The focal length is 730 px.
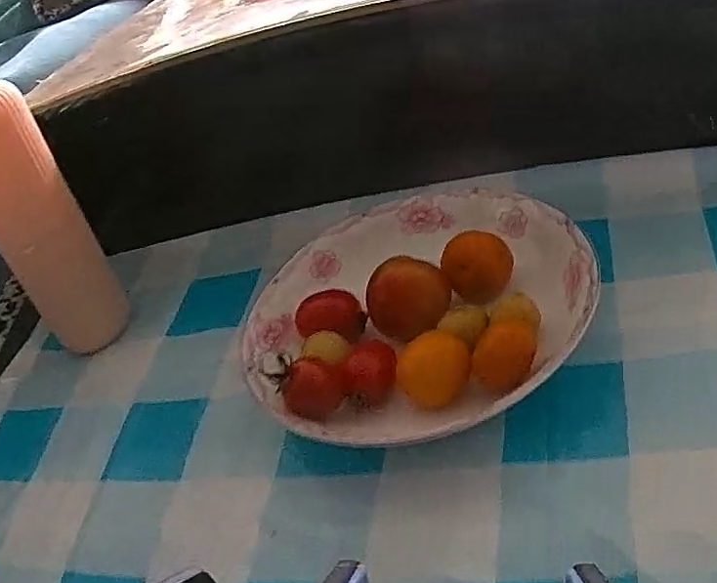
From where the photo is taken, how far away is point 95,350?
464 mm

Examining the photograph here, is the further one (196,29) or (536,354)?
(196,29)

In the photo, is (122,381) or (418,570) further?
(122,381)

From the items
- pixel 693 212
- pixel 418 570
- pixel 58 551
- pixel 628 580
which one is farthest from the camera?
pixel 693 212

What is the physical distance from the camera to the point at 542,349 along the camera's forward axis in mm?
325

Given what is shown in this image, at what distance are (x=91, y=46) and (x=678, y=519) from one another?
1.912 feet

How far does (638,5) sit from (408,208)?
0.176 m

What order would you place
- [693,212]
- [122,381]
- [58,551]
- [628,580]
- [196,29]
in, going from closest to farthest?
[628,580], [58,551], [693,212], [122,381], [196,29]

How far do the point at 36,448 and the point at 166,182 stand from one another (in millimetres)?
204

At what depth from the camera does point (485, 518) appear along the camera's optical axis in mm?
282

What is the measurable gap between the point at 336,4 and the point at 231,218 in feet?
0.590

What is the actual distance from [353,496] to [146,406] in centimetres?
15.5

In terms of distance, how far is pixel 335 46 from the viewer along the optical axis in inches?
16.23

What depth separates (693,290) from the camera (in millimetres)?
338

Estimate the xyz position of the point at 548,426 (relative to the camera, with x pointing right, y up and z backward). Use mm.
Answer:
(83, -58, -307)

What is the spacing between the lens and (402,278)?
1.151ft

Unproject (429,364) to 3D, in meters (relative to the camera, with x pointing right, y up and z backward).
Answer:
(0.031, -0.032, -0.316)

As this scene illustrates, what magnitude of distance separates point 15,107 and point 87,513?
229 mm

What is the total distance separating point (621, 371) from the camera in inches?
12.42

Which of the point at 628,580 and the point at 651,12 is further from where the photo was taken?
the point at 651,12

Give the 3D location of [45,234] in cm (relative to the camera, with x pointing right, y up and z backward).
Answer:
(-18.9, 3.9, -41.1)

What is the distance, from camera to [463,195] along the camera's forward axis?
41.0 centimetres

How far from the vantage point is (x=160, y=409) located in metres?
0.402
